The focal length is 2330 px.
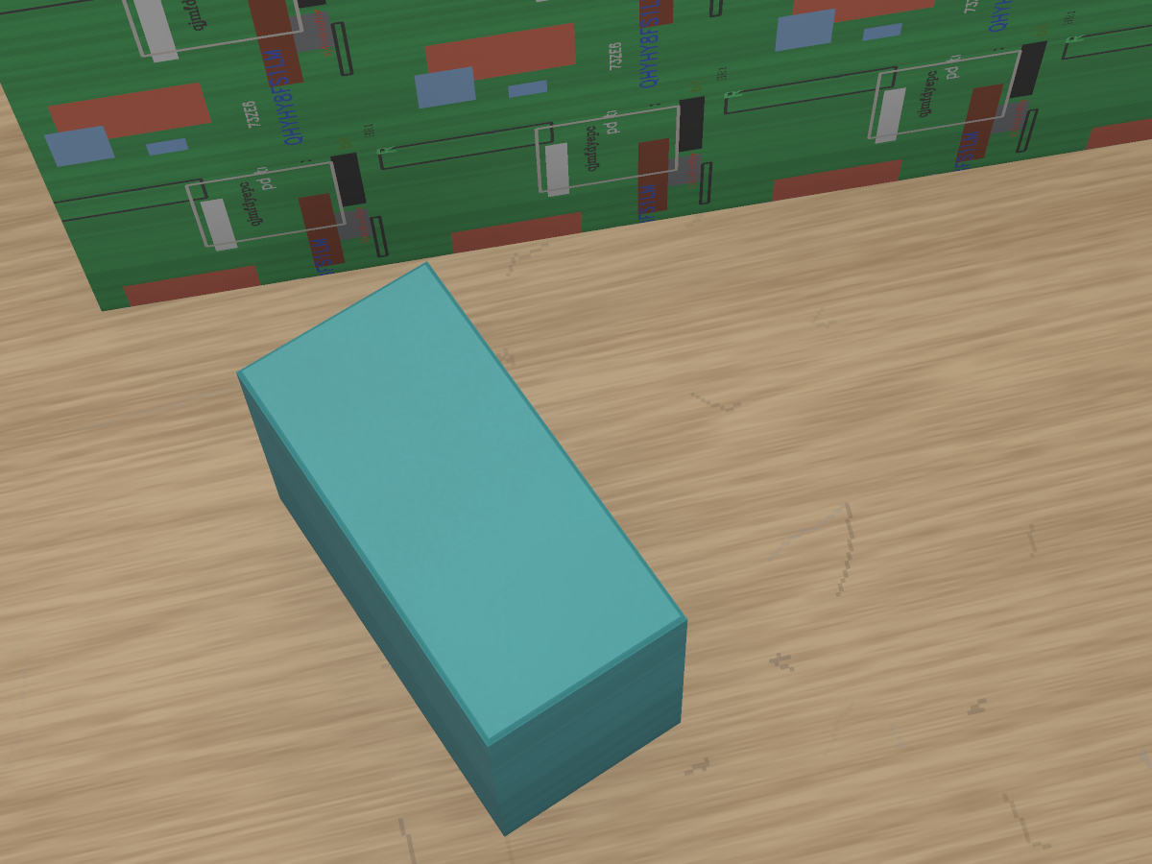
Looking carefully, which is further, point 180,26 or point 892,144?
point 892,144

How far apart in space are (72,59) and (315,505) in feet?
0.263

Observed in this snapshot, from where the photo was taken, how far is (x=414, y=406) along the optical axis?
370 millimetres

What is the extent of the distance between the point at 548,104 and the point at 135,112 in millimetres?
70

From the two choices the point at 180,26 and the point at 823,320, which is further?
the point at 823,320

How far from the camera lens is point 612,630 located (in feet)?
1.161

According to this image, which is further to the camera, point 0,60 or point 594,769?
point 594,769

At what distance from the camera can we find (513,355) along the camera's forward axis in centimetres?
43.3

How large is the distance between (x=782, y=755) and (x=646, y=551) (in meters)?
0.044

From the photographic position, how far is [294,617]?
41.3 centimetres

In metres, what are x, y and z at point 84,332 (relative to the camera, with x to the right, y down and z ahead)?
(-0.092, -0.019, 0.437)

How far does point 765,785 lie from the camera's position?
0.398 m

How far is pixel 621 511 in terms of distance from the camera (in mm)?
420

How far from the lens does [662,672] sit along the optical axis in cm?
37.1

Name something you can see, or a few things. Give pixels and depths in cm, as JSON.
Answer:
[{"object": "box", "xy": [469, 545], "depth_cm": 36.0}]

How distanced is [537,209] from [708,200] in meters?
0.033

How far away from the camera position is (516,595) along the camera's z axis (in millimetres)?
356

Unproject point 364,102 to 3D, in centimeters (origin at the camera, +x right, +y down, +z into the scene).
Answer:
(-3.5, -5.5, 39.0)
